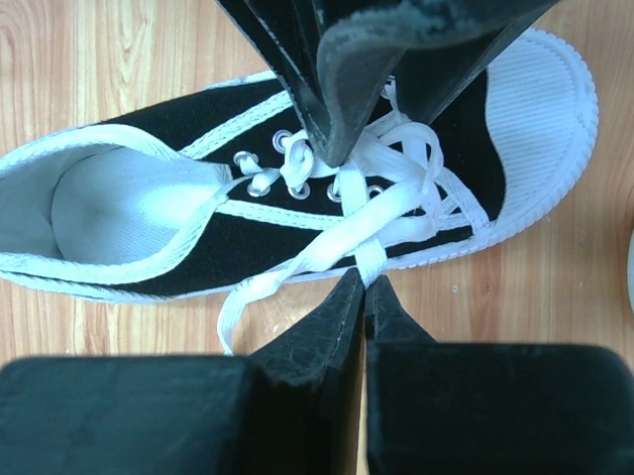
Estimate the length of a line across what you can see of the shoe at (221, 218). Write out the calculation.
True size ≈ 22.2 cm
Endpoints: (14, 281), (596, 106)
Size in the image = √((596 − 14)² + (281 − 106)²) = 608 px
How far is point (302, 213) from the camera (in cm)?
16.4
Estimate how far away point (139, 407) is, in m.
0.03
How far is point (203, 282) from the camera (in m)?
0.16
